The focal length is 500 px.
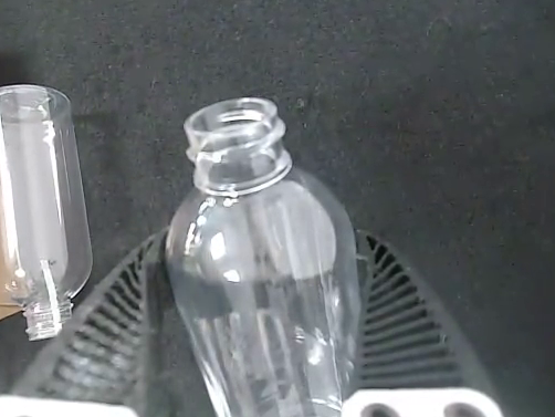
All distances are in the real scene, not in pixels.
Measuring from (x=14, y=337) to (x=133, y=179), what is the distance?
0.092 meters

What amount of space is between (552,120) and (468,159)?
0.126ft

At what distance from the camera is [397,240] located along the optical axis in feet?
0.713

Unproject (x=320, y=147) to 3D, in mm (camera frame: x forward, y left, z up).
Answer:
(231, -20, 28)

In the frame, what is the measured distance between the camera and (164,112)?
9.71 inches

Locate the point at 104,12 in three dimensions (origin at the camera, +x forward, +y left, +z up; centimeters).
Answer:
(26.3, 9.3, 10.5)

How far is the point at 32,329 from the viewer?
208 mm

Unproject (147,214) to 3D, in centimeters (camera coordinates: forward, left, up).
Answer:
(23.8, 6.2, -0.3)

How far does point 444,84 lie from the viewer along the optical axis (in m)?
0.227

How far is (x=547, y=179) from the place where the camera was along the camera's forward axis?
0.212 meters

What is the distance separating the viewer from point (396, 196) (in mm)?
221

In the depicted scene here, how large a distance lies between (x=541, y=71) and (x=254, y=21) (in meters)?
0.134

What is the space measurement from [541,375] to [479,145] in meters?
0.094

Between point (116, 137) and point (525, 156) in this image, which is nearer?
point (525, 156)

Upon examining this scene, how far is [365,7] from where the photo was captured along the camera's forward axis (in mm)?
240

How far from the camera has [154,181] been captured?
0.789 feet

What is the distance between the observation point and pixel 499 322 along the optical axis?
20.5cm

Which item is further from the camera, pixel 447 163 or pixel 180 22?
pixel 180 22

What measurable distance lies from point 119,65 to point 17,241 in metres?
0.102

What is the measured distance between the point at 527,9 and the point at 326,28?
9.0 cm
